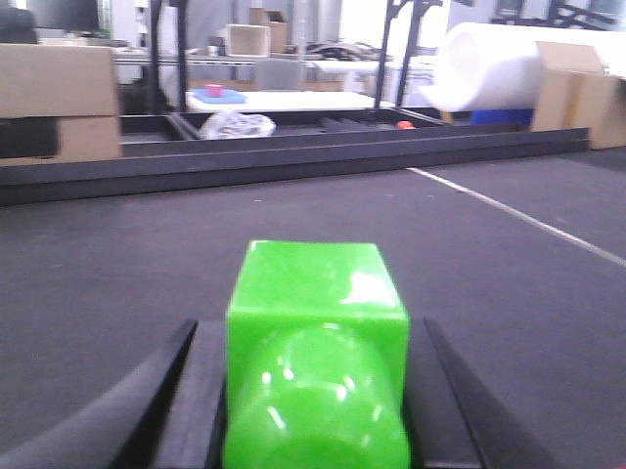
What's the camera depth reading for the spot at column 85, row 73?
About 91.4 centimetres
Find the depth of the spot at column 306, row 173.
About 121.2 centimetres
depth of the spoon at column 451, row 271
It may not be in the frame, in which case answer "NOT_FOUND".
NOT_FOUND
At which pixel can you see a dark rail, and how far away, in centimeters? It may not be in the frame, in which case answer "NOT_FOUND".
column 293, row 156, 116.7 centimetres
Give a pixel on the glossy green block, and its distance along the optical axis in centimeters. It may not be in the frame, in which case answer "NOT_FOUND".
column 315, row 293, 10.4 centimetres
